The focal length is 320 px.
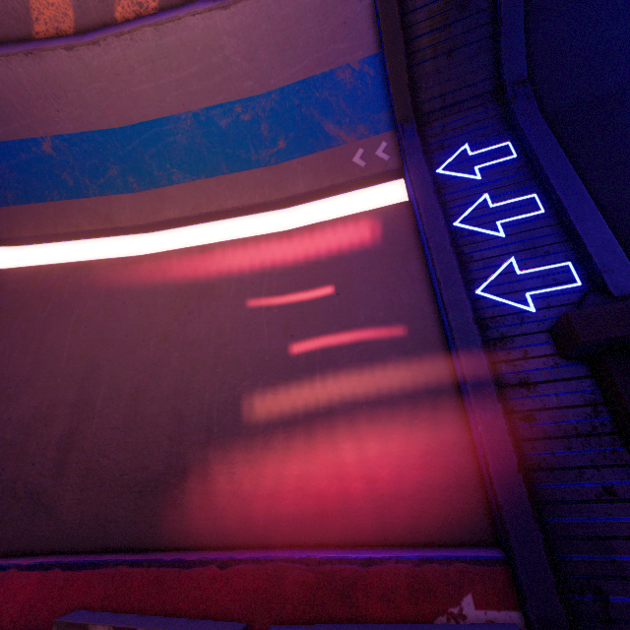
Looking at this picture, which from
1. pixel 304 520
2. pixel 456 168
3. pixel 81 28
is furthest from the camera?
pixel 81 28

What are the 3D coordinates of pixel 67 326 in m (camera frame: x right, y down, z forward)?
(-5.87, 0.27, 7.46)

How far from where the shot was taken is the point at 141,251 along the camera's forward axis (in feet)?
28.5

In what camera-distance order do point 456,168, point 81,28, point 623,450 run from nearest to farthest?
point 623,450 → point 456,168 → point 81,28

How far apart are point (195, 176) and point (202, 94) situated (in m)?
1.83

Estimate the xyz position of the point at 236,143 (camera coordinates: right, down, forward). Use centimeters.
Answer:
(-195, -428, 786)

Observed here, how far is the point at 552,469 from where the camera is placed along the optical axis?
13.0 ft

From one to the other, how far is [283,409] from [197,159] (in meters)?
6.56

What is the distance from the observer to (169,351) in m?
6.82

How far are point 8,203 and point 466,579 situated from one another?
12.7m

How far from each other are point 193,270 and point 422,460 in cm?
637

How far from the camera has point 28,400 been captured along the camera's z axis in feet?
22.1

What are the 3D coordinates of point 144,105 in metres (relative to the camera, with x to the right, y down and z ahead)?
(-4.10, -5.02, 7.56)

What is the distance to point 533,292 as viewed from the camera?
4.86 m

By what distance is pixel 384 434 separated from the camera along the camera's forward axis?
5207mm

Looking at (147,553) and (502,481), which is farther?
(147,553)

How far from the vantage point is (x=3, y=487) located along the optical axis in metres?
6.00

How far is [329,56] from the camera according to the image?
6.84 metres

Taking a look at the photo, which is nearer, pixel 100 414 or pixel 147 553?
pixel 147 553

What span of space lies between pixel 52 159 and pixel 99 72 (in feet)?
8.76

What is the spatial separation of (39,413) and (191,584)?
4856mm

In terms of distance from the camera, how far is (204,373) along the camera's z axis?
21.2 feet
